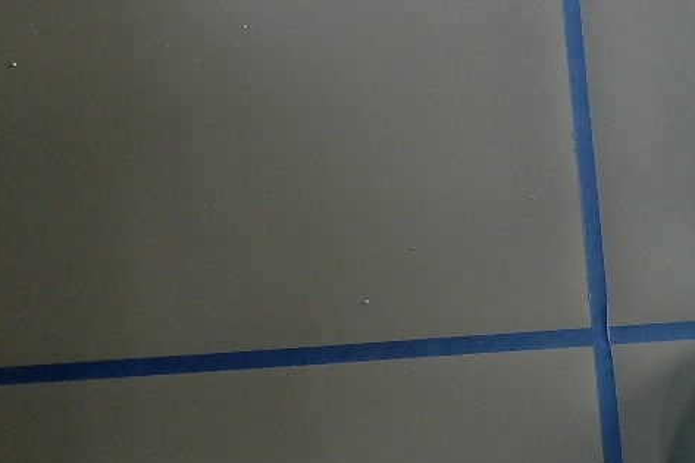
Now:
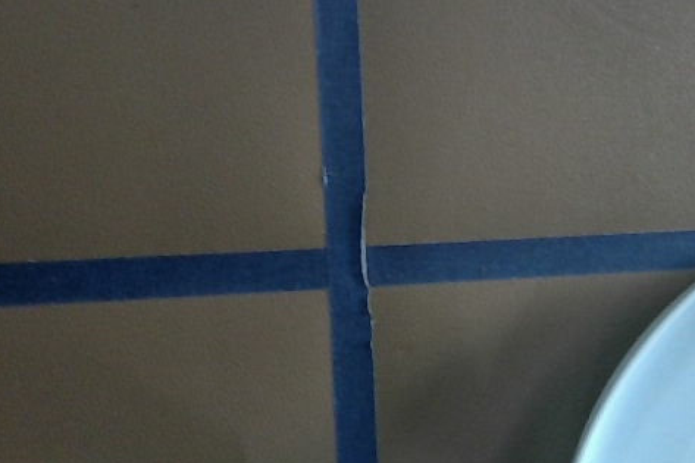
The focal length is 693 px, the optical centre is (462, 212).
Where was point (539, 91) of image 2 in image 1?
[682, 255]
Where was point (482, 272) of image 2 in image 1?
[662, 338]
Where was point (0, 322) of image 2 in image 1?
[459, 362]
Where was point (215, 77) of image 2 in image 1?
[543, 256]
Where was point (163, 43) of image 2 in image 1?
[522, 244]
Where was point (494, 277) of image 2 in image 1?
[667, 340]
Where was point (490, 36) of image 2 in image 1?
[657, 233]
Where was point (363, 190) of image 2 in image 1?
[606, 302]
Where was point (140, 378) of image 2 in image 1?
[514, 386]
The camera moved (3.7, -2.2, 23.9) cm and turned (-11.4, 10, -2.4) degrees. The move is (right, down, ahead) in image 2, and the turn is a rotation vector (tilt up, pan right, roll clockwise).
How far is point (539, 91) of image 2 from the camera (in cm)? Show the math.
Same point in image 1: (682, 255)
Lens distortion: small
With the camera's turn undone = (682, 255) rotated by (11.4, -10, 2.4) degrees = (556, 124)
Shift in y = 124 - 91 = 33 px
Pixels from centre = 124 - 212 = -88 px
Depth = (focal length · move down - pixels from centre · move ahead) / shift = (693 · (-2.2) - (-88) · 23.9) / 33 = (-1524.6 - (-2103.2)) / 33 = 578.6 / 33 = 17.5 cm
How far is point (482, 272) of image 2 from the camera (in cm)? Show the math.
Same point in image 1: (662, 338)
Lens distortion: small
With the camera's turn undone = (662, 338) rotated by (11.4, -10, 2.4) degrees = (531, 202)
Shift in y = 202 - 272 = -70 px
Pixels from centre = 202 - 212 = -10 px
Depth = (focal length · move down - pixels from centre · move ahead) / shift = (693 · (-2.2) - (-10) · 23.9) / (-70) = (-1524.6 - (-239)) / (-70) = -1285.6 / (-70) = 18.4 cm
